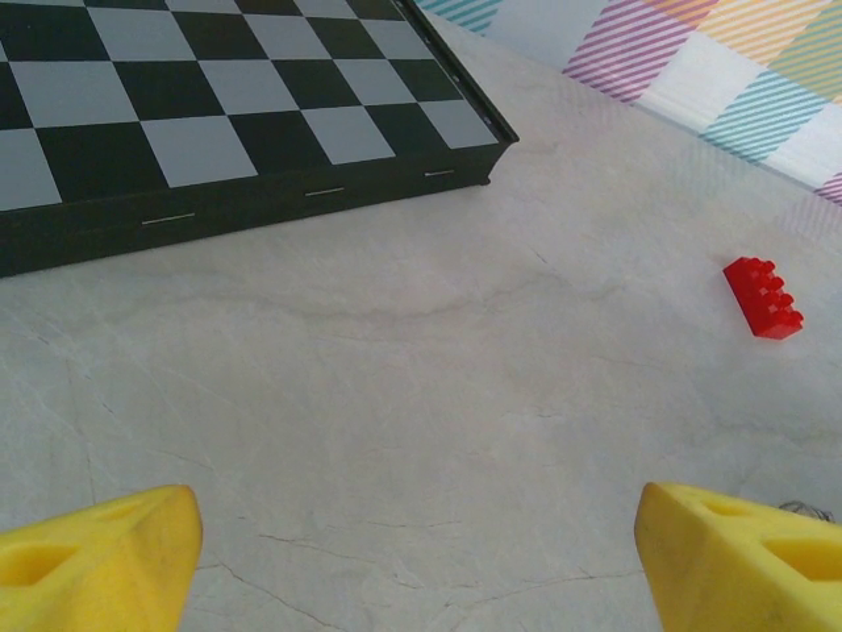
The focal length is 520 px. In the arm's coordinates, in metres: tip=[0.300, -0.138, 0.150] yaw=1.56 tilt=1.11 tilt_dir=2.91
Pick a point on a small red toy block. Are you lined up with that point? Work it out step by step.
Small red toy block: pixel (765, 302)
Spot straight below the gripper: (275, 599)
Error right in the picture ≈ 0.337 m
Error up in the picture ≈ 0.212 m
Picture right, in the arm's axes = (cos(yaw), sin(yaw)) = (cos(1.56), sin(1.56)) = (0.011, 1.000)
Picture up, in the arm's axes = (-sin(yaw), cos(yaw)) = (-1.000, 0.011)
Move = error right × picture right + error up × picture up = 0.337 × (0.011, 1.000) + 0.212 × (-1.000, 0.011) = (-0.208, 0.339) m
Target = tip + move = (0.300, -0.138) + (-0.208, 0.339) = (0.092, 0.201) m
Length of the move = √((-0.208)² + 0.339²) = 0.398 m
Lined up (within 0.02 m)? 0.398 ≥ 0.02, so no
